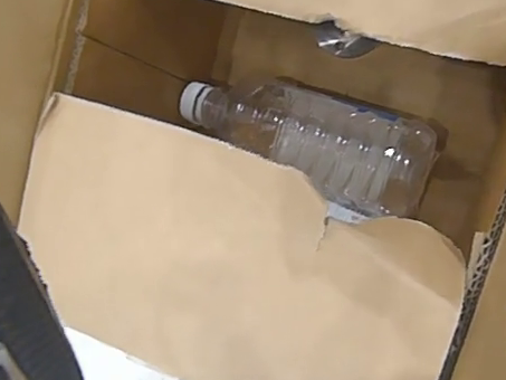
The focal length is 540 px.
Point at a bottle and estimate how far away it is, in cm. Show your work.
Pixel: (366, 158)
Opposite edges: (181, 111), (426, 183)
Size in pixels = √((426 − 181)² + (183 − 111)²) = 255 px
Physical size ≈ 18.8 cm
Distance = focal length × physical size ÷ size in pixels = 540 × 18.8 ÷ 255 = 39.8 cm
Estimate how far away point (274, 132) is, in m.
0.40
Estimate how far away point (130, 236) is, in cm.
29.8
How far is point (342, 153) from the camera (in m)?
0.38
